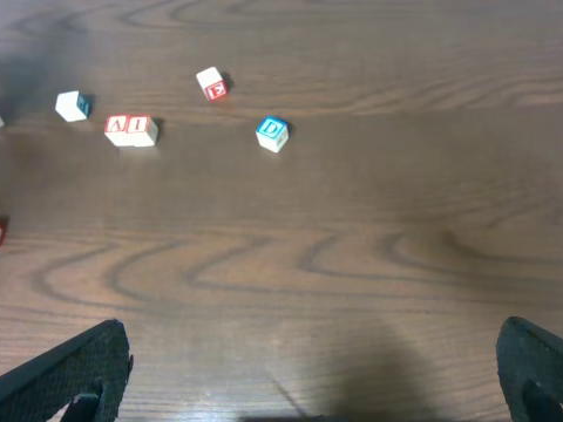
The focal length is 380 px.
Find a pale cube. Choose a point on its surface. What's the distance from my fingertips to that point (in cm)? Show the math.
Where the fingertips would meet: at (306, 348), depth ~ 9.5 cm
Pale cube: at (72, 104), depth ~ 54.2 cm
Ahead = object depth - fingertip depth = 54.2 - 9.5 = 44.7 cm
Right of the fingertips ~ -33.7 cm
Down from the fingertips ~ -18.5 cm
Straight-line distance = sqrt(ahead**2 + right**2 + down**2) = sqrt(44.7**2 + (-33.7)**2 + (-18.5)**2) = 59.0 cm
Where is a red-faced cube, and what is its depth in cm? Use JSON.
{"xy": [212, 86], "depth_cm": 54.1}
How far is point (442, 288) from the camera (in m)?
0.420
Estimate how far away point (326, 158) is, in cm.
50.2
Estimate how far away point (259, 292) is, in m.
0.435
